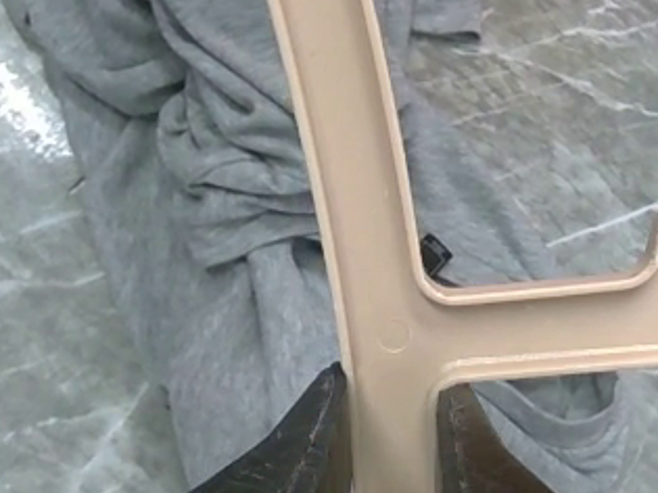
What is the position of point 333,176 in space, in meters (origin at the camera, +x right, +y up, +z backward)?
(0.001, 0.011, -0.133)

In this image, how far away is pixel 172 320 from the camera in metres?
0.352

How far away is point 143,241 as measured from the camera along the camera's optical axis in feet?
1.177

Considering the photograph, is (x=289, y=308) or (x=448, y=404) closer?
(x=448, y=404)

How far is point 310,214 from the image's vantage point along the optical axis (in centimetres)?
33.9

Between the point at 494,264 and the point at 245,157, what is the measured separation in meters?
0.136

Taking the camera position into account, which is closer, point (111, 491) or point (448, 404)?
point (448, 404)

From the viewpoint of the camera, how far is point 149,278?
356mm

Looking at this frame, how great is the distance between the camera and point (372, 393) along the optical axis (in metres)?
0.136

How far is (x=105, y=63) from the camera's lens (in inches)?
13.76

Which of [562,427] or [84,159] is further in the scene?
[84,159]

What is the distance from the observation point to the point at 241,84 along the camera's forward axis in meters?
0.320

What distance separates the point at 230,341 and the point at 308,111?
0.209 m

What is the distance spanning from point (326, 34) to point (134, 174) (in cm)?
24.6

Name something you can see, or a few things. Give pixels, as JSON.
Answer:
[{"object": "hanger", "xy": [377, 172]}]

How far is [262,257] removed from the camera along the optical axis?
33.6cm

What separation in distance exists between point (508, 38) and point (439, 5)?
0.144ft

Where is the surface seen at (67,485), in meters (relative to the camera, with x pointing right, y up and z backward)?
(-0.103, -0.095, -0.334)
